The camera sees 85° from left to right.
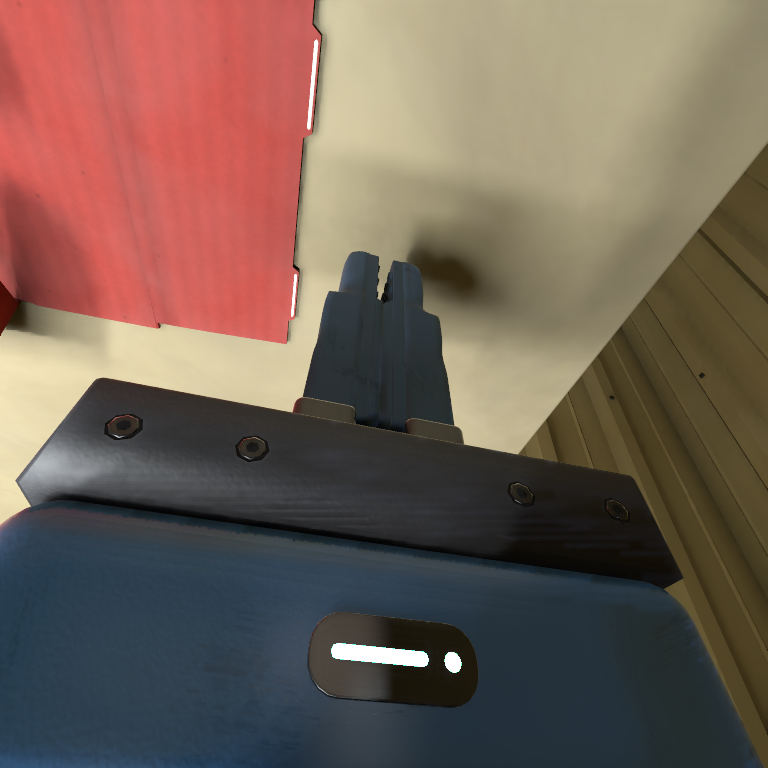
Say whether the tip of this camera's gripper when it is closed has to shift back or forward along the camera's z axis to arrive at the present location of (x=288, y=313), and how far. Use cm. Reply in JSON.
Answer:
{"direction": "forward", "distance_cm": 5.8}

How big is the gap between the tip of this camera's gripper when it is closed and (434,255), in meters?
0.049

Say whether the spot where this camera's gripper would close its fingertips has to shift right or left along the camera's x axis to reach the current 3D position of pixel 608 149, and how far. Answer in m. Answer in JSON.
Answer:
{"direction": "right", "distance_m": 0.084}

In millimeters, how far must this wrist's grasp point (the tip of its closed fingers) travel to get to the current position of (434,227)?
48

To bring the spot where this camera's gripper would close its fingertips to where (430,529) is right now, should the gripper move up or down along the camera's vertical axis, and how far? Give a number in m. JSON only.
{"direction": "down", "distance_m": 0.054}

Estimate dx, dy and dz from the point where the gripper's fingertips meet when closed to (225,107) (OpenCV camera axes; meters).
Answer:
(-0.052, -0.062, -0.006)

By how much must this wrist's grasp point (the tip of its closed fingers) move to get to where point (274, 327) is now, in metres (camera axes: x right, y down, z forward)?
(-0.054, 0.004, 0.066)

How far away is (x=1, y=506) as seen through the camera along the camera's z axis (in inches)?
15.68

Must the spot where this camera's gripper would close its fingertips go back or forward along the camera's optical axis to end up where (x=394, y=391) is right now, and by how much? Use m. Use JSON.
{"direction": "back", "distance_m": 0.057}

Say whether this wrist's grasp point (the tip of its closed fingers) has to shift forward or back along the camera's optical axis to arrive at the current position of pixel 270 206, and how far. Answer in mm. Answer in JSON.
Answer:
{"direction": "forward", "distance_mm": 19}

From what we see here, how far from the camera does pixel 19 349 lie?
23.9cm

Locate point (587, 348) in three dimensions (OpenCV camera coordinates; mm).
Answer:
(109, -19, 221)

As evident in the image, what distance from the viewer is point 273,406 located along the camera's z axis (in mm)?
269

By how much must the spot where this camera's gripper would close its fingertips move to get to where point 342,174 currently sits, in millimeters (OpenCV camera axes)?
(-13, -48, 11)

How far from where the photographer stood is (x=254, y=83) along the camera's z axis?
0.138 meters

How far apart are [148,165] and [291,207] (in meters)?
0.055

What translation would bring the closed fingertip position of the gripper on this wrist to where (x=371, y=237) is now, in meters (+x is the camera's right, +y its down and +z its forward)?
(-0.003, -0.030, 0.030)

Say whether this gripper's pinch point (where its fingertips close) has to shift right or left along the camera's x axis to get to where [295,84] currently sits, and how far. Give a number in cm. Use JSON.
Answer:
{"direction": "left", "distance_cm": 2.7}

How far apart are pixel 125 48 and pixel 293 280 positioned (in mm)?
94

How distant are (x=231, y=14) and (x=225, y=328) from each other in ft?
0.423
